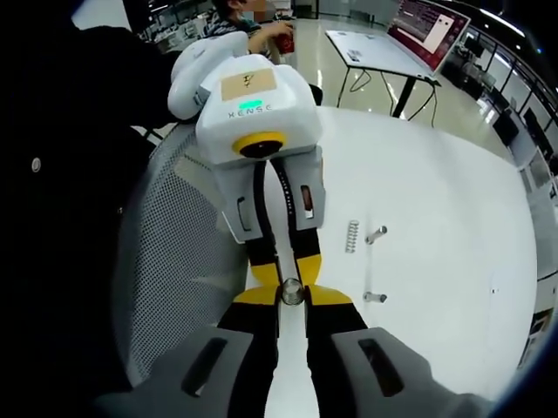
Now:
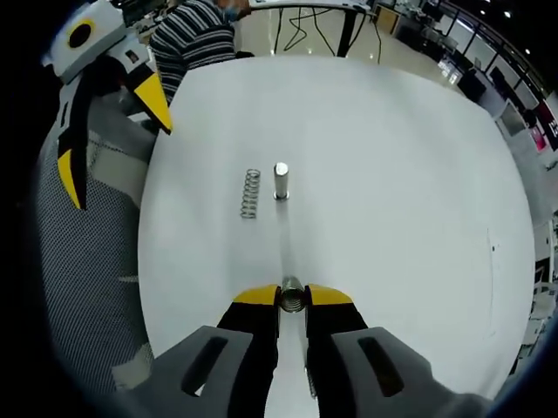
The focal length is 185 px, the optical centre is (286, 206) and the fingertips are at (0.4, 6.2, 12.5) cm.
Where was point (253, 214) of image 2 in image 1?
[354, 251]
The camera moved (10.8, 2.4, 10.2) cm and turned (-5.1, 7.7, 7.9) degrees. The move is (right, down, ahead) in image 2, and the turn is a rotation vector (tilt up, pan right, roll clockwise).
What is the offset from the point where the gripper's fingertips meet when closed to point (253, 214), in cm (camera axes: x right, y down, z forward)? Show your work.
Same point in image 1: (354, 251)
Lens distortion: too large to triangulate
Depth ~ 18.7 cm
Right of the camera = (x - centre x) * depth / focal length = (253 - 286) * 18.7 / 185 = -3.3 cm
Down from the camera = (y - centre y) * depth / focal length = (214 - 206) * 18.7 / 185 = 0.8 cm
From the fingertips = (right, down, depth) - fingertips = (-3.3, 0.8, 18.7) - (0.4, 6.2, 12.5) = (-3.7, -5.4, 6.2) cm
If I closed now, would that point be between the fingertips? no
